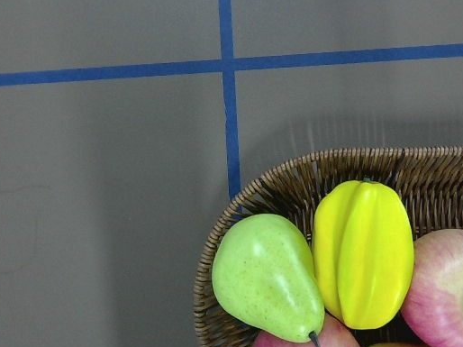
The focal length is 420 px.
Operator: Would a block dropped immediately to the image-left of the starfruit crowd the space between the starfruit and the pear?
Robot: yes
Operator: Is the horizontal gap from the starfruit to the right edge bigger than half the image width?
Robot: no
